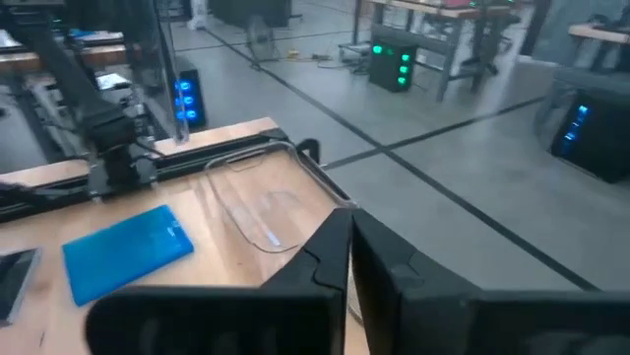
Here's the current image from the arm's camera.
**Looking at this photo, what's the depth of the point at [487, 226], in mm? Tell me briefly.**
From the viewpoint of this photo, the point at [487, 226] is 1903 millimetres away.

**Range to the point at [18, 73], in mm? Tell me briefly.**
From where the picture was taken, the point at [18, 73] is about 1442 millimetres away.

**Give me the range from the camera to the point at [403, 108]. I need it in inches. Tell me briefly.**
The estimated depth of the point at [403, 108] from the camera is 130.6 inches.

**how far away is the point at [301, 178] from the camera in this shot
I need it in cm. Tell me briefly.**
From where the picture was taken, the point at [301, 178] is about 70.9 centimetres away.

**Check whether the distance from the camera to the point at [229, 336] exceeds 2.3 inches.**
No

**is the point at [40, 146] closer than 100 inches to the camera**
Yes

